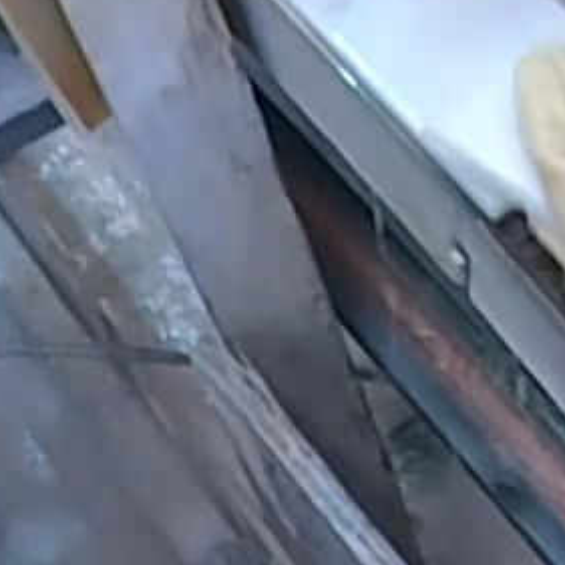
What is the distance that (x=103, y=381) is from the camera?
46.25 inches

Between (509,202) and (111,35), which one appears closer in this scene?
(509,202)

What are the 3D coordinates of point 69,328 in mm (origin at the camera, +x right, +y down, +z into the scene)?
(-202, 44, 1233)

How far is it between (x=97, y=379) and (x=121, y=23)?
0.617m

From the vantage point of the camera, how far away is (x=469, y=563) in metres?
1.243

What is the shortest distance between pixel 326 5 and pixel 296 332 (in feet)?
0.779

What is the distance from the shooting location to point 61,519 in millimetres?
1291

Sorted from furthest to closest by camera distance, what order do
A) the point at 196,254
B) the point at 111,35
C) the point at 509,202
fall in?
the point at 196,254 > the point at 111,35 > the point at 509,202

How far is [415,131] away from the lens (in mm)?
548

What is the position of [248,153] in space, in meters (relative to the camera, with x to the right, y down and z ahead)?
(-0.018, -0.067, 0.673)

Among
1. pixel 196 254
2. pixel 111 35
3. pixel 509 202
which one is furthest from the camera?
pixel 196 254

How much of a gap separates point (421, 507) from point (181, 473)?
0.266m

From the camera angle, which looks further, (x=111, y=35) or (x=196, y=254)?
(x=196, y=254)

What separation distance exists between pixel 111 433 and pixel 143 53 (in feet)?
1.984

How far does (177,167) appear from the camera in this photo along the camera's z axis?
0.666m

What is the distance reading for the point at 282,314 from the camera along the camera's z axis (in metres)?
0.756

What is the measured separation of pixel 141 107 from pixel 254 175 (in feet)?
0.253

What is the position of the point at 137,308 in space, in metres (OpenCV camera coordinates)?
(-0.163, 0.030, 1.463)

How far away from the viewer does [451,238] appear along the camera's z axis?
57.1 cm

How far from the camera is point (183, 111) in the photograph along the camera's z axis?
0.646 metres

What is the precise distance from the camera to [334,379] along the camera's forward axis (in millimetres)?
810

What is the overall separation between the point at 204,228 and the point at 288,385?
151mm
